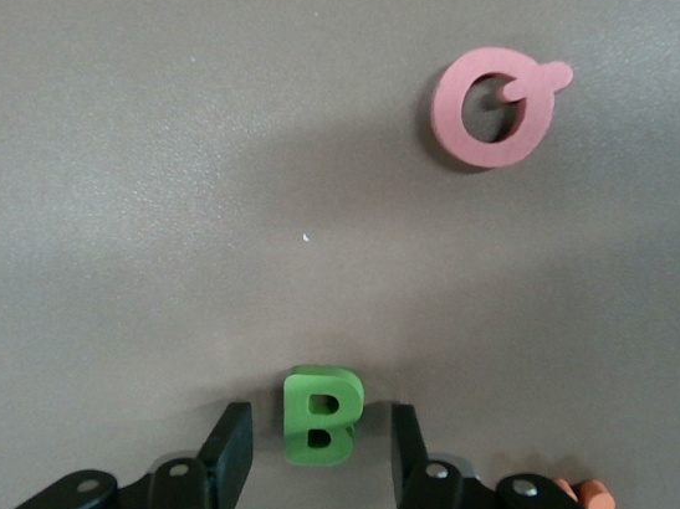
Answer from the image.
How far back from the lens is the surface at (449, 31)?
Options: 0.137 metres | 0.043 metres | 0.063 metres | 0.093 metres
0.137 metres
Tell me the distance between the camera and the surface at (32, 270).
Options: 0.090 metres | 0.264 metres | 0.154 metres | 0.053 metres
0.154 metres
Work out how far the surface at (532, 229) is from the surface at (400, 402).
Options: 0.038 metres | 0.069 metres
0.069 metres
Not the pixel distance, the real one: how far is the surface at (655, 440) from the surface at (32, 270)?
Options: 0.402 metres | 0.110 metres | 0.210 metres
0.210 metres
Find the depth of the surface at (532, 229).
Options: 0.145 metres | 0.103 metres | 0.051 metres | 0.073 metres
0.145 metres
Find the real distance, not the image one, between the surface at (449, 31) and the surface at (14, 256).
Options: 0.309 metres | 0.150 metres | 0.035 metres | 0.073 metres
0.150 metres
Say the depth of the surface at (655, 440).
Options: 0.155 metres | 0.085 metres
0.155 metres
